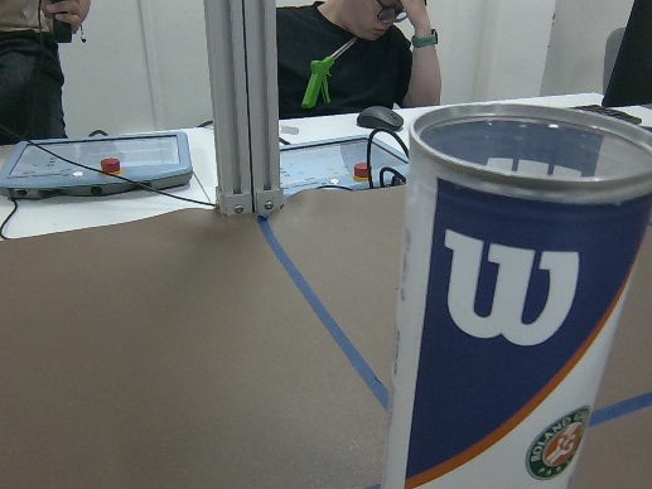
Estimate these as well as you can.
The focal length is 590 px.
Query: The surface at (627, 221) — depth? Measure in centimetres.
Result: Somewhere near 15.1 centimetres.
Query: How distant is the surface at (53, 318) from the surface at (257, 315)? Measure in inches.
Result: Close to 6.2 inches.
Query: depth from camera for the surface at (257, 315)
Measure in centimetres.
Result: About 46.1 centimetres from the camera.
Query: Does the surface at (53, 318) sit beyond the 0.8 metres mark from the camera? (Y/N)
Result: N.
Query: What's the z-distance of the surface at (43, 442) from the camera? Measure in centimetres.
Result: It's roughly 34.1 centimetres from the lens.
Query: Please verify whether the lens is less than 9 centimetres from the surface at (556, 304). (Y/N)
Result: N.
